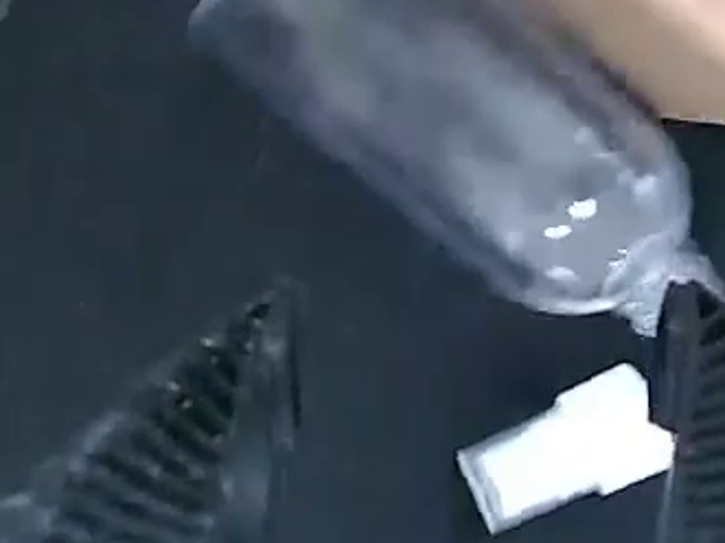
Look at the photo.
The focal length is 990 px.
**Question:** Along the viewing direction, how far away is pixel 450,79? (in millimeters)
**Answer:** Close to 193 millimeters.

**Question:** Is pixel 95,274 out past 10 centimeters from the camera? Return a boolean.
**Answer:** True

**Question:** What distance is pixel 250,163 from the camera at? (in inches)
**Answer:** The depth is 7.9 inches.

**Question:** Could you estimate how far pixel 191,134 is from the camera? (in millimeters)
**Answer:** Approximately 198 millimeters.

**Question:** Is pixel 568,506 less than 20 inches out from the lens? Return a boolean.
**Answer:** True

